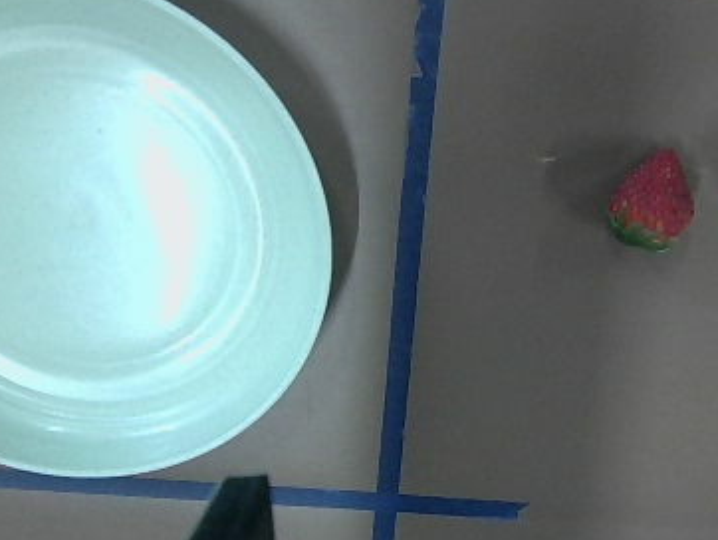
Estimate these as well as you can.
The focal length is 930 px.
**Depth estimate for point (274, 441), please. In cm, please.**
Maybe 41.0cm.

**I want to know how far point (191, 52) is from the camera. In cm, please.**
About 33.5cm from the camera.

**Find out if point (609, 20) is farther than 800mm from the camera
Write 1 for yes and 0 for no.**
0

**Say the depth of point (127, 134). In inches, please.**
14.1in.

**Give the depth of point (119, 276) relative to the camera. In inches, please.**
The camera is 14.9in from point (119, 276).

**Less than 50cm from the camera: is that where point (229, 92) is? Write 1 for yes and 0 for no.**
1

